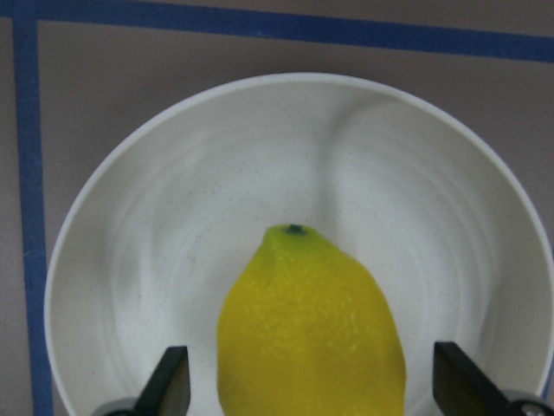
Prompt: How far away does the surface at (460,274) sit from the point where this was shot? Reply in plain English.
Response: The surface at (460,274) has a depth from the camera of 0.173 m.

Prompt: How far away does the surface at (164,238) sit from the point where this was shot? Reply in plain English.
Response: The surface at (164,238) has a depth from the camera of 0.170 m.

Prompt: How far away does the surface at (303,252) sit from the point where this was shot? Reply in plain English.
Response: The surface at (303,252) has a depth from the camera of 0.129 m.

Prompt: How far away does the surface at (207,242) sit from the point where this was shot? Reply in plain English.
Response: The surface at (207,242) has a depth from the camera of 0.172 m.

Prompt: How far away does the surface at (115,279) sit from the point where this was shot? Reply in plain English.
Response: The surface at (115,279) has a depth from the camera of 0.171 m.

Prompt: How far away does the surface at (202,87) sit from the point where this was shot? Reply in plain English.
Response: The surface at (202,87) has a depth from the camera of 0.163 m.

